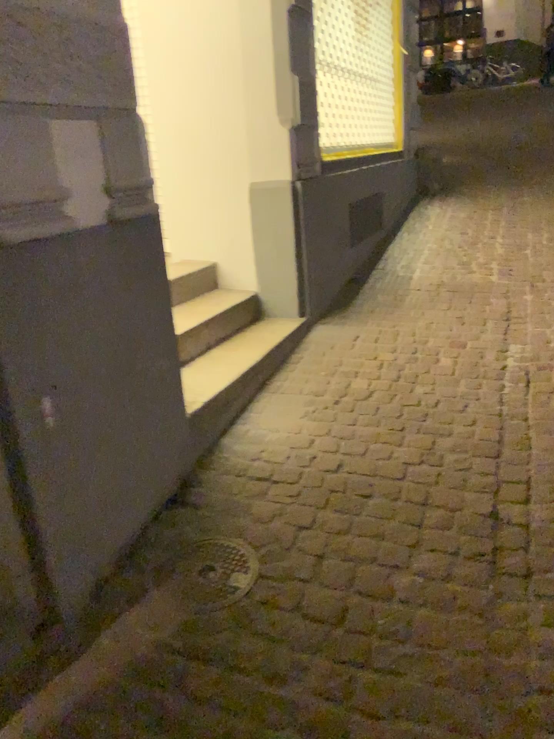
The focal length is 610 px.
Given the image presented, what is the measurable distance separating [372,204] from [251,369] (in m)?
2.36

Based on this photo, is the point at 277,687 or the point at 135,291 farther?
the point at 135,291

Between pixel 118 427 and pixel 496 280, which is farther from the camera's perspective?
pixel 496 280

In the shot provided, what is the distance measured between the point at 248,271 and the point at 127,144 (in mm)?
1784

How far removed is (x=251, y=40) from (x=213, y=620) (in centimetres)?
275

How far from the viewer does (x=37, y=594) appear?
159 centimetres

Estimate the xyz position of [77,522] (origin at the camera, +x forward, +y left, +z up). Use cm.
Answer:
(166, 54, -44)

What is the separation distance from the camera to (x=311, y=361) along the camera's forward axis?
306 cm

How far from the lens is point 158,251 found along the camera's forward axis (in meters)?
1.97

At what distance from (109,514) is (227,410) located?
0.85 meters

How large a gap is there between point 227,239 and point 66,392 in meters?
2.14

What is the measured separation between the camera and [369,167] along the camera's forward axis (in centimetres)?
448

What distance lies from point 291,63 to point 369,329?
4.72ft

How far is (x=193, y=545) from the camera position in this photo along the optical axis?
1892 millimetres

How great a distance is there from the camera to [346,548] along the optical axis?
6.01 feet

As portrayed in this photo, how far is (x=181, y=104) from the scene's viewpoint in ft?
11.2

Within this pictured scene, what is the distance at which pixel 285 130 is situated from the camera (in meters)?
3.18

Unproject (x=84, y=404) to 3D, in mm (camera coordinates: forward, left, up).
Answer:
(1659, 522, -116)

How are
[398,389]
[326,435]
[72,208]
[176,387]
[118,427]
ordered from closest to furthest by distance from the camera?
[72,208], [118,427], [176,387], [326,435], [398,389]

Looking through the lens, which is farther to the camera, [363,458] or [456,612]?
[363,458]

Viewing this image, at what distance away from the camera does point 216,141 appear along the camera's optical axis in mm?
3396

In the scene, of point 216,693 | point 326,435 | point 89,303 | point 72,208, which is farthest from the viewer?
point 326,435

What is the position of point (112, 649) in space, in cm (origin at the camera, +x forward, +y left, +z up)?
(155, 41, -73)
